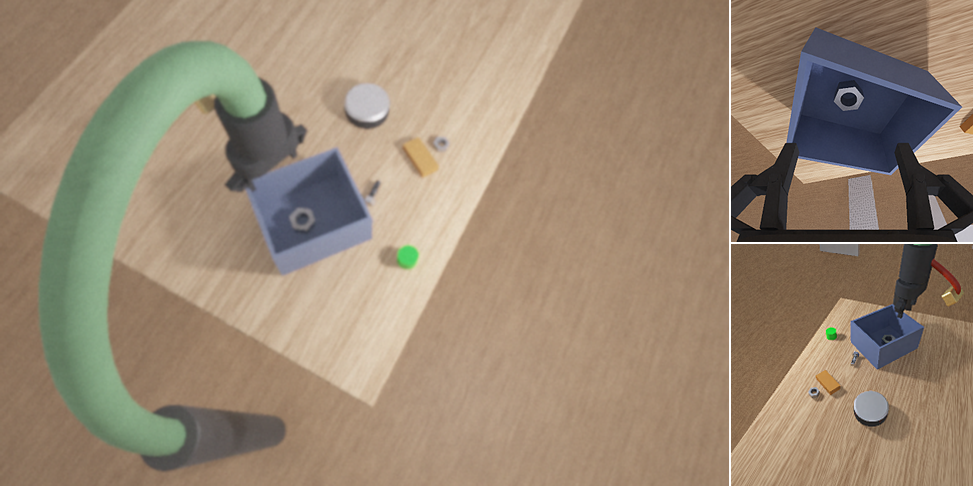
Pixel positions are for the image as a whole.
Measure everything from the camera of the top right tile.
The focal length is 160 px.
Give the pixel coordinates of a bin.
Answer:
(877, 113)

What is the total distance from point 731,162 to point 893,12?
211.6 centimetres

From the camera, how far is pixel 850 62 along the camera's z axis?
0.140m

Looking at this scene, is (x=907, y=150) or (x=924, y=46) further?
(x=924, y=46)

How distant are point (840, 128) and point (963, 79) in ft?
0.675

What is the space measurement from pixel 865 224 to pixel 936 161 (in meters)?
1.042

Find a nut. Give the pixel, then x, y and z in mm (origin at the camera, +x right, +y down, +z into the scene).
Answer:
(850,101), at (-2, -30, 242)

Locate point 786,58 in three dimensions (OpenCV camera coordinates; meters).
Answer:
(-0.087, -0.084, 0.205)

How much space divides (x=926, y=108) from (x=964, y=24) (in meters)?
0.107

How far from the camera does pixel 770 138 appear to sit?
30.6 centimetres

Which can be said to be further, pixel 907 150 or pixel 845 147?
pixel 845 147

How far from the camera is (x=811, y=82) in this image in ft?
0.747

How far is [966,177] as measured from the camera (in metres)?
2.098

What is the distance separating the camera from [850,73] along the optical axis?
5.27 inches

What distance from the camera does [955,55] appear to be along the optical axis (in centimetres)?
21.6

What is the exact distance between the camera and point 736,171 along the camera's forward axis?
1795mm

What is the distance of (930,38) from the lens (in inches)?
7.86

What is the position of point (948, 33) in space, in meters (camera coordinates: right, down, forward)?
(0.118, -0.108, 0.197)
